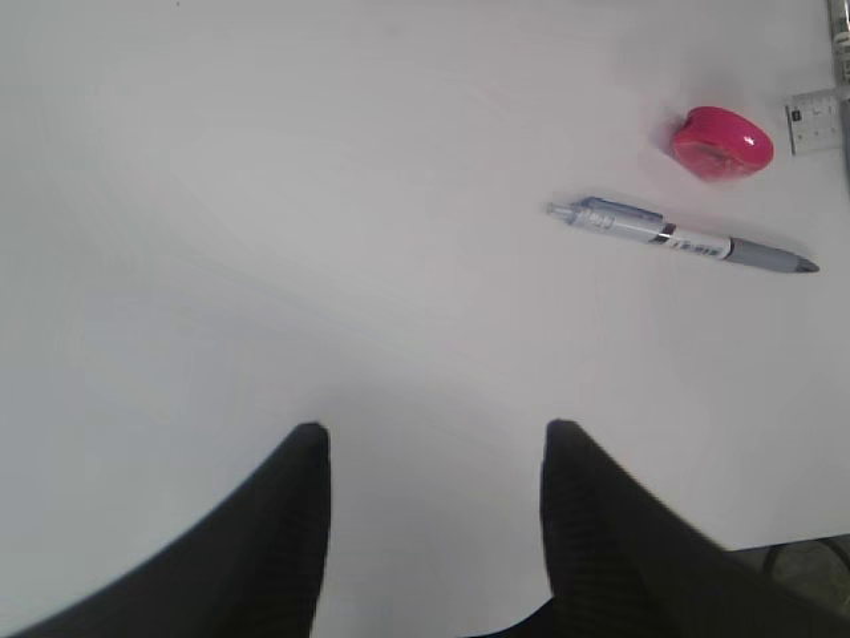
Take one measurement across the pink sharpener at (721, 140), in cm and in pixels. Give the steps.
Actual size: about 3.6 cm
Edges: (697, 175), (740, 115)
Size in pixels = sqrt((740 - 697)^2 + (175 - 115)^2) = 74 px
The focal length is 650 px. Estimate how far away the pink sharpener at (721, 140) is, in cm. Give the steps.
Depth = focal length * actual size / size in pixels = 650 * 3.6 / 74 = 31.6 cm
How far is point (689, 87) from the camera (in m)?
0.323
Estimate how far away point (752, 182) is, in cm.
33.4
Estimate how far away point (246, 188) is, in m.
0.284
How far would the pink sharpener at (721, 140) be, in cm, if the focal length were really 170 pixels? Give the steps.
Depth = focal length * actual size / size in pixels = 170 * 3.6 / 74 = 8.3 cm
